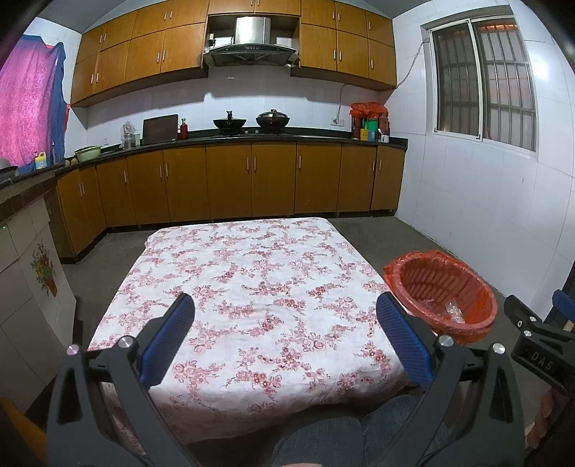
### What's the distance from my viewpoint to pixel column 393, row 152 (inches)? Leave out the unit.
75.3

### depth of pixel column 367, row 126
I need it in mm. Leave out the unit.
2097

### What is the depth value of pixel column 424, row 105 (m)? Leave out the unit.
1.501

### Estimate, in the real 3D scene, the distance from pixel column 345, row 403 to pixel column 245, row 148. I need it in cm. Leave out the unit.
176.7

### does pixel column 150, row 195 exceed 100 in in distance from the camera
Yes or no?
no

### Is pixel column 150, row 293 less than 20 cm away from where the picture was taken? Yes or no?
no

